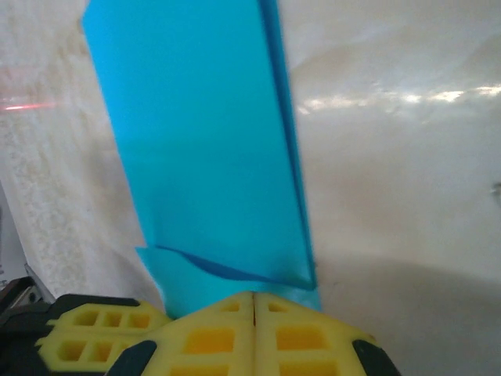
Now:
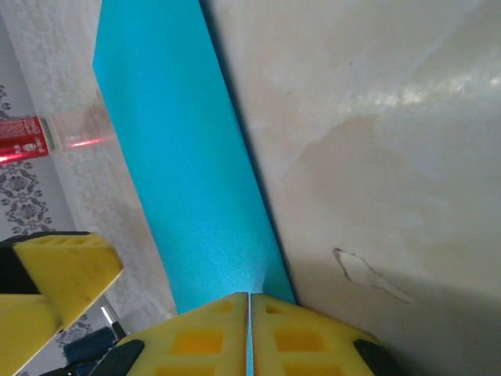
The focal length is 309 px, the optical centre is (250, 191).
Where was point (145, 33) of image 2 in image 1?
out of view
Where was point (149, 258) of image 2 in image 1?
[129, 232]
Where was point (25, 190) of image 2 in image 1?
out of view
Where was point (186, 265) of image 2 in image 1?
[199, 233]
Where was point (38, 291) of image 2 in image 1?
out of view
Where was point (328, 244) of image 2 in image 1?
[484, 179]
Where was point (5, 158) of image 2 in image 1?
out of view
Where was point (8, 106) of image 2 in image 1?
out of view
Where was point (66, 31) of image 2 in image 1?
out of view
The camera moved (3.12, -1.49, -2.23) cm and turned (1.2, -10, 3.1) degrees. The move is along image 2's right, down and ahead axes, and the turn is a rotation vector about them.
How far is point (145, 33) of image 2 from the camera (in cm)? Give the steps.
In image 1: out of view, so can't triangulate
Depth by eye ~ 10.3 cm
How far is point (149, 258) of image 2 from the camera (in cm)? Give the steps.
In image 1: (129, 232)
Lens distortion: small
Corrected for the turn = (129, 232) rotated by (-1.2, 10, -3.1) degrees = (190, 241)
Disparity in x = 190 - 149 = 41 px
Pixels from centre = 190 - 250 = -60 px
Depth = (focal length * move right - pixels from centre * move ahead) / disparity = (309 * 3.12 - (-60) * (-2.23)) / 41 = (964.08 - 133.8) / 41 = 830.28 / 41 = 20.3 cm
